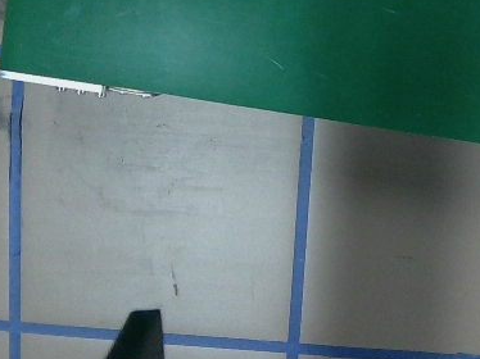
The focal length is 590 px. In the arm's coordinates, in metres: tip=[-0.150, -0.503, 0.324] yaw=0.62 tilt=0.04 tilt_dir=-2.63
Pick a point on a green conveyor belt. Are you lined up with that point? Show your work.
Green conveyor belt: at (411, 21)
Where the gripper would land: (326, 137)
Error right in the image ≈ 0.058 m
Error up in the image ≈ 0.091 m
Image right, in the arm's axes = (cos(yaw), sin(yaw)) = (cos(0.62), sin(0.62)) = (0.814, 0.581)
Image up, in the arm's axes = (-sin(yaw), cos(yaw)) = (-0.581, 0.814)
Move = error right * image right + error up * image up = 0.058 * (0.814, 0.581) + 0.091 * (-0.581, 0.814) = (-0.006, 0.108) m
Goal = tip + move = (-0.150, -0.503) + (-0.006, 0.108) = (-0.156, -0.395) m
Distance to move = sqrt((-0.006)^2 + 0.108^2) = 0.108 m
Lined up (within 0.02 m)? 0.108 >= 0.02, so no
